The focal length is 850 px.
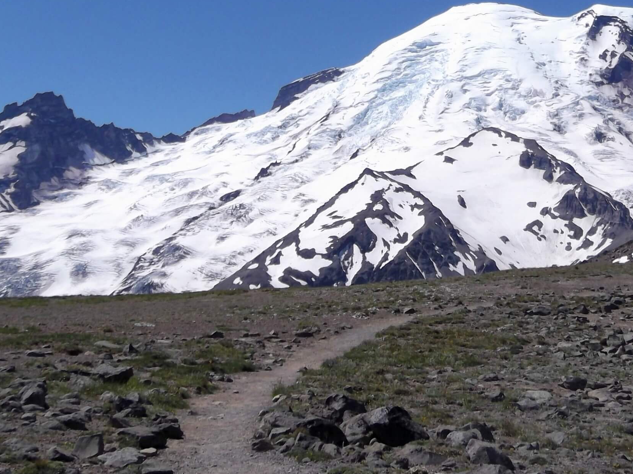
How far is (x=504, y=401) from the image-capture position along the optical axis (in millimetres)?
22371

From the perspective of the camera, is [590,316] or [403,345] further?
[590,316]

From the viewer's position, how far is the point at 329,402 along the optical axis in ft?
68.4

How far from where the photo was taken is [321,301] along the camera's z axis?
1933 inches

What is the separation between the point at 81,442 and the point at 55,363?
9741 millimetres

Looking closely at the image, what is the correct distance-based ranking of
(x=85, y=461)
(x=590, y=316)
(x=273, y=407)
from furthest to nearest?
(x=590, y=316)
(x=273, y=407)
(x=85, y=461)

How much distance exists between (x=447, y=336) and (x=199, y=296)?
92.1 feet

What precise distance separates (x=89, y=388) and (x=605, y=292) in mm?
32525

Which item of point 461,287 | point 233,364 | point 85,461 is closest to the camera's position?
point 85,461

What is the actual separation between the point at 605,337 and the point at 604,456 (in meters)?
15.9

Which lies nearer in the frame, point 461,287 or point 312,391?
point 312,391

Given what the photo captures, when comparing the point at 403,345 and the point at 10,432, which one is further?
the point at 403,345

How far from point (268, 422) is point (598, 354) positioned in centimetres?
1535

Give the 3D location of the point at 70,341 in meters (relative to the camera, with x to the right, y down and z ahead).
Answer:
(-8.52, 3.64, 30.75)

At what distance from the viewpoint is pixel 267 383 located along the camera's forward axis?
25.6m

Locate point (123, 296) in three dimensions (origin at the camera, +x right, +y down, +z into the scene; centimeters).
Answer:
(-1340, 412, 6121)

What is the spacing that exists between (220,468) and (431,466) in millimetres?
4061

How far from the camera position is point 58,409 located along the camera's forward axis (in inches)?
772

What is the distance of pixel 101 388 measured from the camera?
22640 mm

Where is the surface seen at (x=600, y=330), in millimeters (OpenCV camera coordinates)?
(11823, 3902, 34894)

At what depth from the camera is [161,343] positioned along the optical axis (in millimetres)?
31569

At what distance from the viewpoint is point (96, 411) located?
19.8 m

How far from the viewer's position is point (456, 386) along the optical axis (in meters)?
24.2
